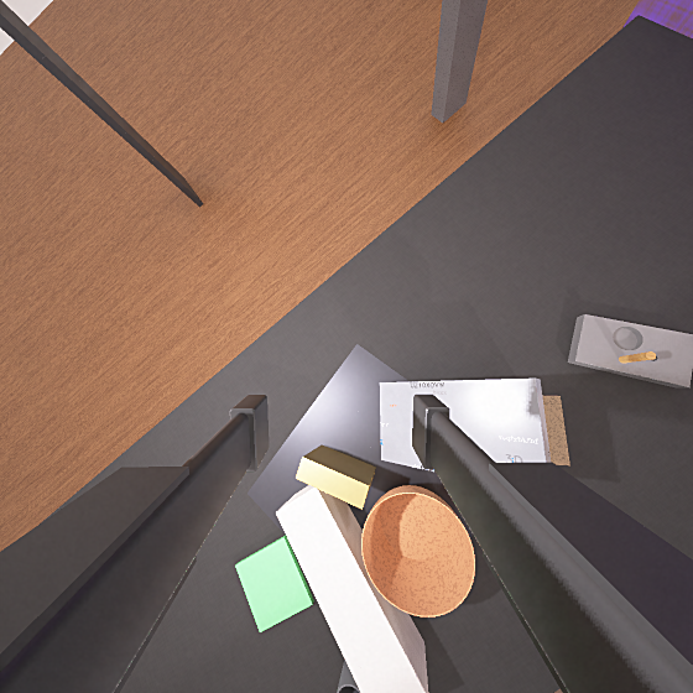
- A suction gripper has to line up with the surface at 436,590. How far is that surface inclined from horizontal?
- 79 degrees.
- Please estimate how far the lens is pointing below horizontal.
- 74 degrees.
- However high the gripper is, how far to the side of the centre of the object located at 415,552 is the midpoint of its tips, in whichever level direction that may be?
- 17.2 cm.
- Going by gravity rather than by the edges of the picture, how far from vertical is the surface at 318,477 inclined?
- 90 degrees.
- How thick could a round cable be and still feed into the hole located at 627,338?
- 3.2 cm.
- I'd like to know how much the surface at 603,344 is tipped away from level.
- 0 degrees.
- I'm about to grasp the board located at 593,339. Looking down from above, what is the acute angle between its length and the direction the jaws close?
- 18 degrees.
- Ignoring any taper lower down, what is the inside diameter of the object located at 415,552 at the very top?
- 12.4 cm.
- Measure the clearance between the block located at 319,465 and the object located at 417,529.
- 1.1 cm.
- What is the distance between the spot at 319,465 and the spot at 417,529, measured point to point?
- 17.3 cm.
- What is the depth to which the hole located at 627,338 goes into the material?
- 0.8 cm.
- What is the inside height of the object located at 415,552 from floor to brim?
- 6.9 cm.
